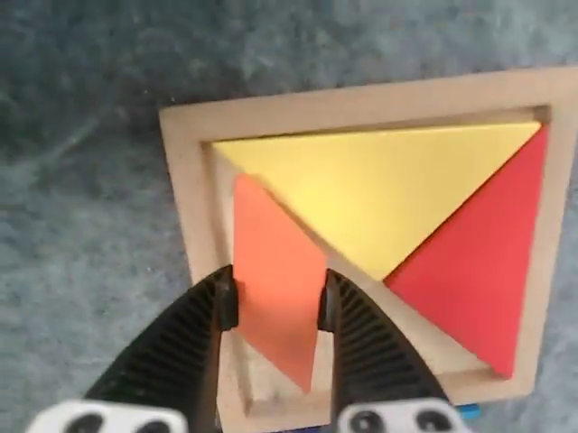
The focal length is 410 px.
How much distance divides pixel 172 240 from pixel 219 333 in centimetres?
4.1

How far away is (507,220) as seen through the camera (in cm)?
13.2

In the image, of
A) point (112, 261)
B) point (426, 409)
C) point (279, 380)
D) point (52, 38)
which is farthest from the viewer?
point (279, 380)

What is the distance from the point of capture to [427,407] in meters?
0.07

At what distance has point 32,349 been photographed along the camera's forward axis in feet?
0.47

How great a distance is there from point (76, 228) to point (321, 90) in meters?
0.09

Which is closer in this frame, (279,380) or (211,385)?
(211,385)

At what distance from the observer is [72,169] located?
0.12 meters

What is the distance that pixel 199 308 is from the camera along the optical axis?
4.09 inches

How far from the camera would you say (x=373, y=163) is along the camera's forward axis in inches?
4.77

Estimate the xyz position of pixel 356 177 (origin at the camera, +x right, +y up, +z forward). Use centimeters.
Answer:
(2.2, 1.0, 12.2)

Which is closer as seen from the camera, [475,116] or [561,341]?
[475,116]

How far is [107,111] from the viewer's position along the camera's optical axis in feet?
0.39

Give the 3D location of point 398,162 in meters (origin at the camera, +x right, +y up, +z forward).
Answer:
(0.034, 0.014, 0.122)

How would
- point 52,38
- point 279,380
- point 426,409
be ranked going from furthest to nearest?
point 279,380
point 52,38
point 426,409

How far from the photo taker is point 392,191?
12.5 cm

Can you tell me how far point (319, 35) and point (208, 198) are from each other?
0.06 meters

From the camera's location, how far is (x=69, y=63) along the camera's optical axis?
113 mm

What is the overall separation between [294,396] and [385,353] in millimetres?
80

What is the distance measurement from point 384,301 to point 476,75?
0.263 ft

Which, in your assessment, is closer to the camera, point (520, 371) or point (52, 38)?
point (52, 38)

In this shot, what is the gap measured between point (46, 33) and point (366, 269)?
4.51 inches

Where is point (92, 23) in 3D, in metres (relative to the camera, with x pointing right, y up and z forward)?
(-0.051, 0.050, 0.110)
